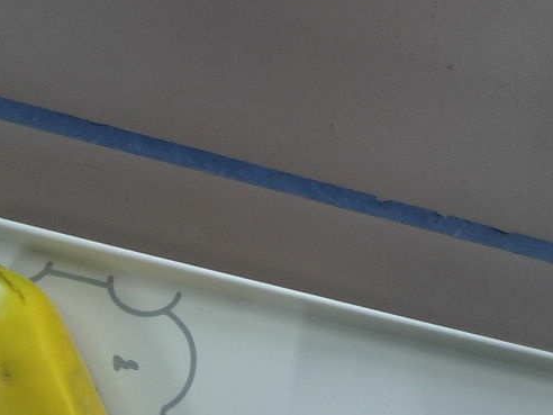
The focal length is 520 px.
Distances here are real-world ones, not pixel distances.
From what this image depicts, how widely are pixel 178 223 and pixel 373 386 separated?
0.367ft

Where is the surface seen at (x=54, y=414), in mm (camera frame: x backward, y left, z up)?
(-174, 74, -69)

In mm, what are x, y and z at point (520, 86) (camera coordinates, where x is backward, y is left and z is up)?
(-274, -127, 63)

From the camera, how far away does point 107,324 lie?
21.6 cm

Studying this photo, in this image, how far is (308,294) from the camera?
0.741ft

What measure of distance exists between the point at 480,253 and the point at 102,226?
0.176 metres

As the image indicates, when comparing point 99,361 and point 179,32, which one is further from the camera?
point 179,32

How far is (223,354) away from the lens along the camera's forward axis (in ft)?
0.728

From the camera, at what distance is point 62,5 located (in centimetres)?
23.8

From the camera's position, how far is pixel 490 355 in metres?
0.240

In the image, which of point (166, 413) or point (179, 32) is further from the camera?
point (179, 32)

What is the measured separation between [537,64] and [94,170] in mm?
231

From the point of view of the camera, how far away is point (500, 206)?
259mm

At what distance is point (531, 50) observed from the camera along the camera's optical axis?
27.9 cm

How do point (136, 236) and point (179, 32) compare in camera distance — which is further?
point (179, 32)

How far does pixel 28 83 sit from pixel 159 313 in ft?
0.383

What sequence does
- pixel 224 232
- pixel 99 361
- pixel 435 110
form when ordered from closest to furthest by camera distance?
pixel 99 361 → pixel 224 232 → pixel 435 110

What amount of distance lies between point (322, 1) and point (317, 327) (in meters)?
0.160

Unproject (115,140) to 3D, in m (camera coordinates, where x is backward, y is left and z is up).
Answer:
(-0.232, 0.072, 0.030)

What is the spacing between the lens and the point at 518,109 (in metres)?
0.271

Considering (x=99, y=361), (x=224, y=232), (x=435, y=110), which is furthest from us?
(x=435, y=110)

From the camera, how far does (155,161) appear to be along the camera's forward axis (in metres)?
0.233

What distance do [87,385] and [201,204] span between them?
8.7cm
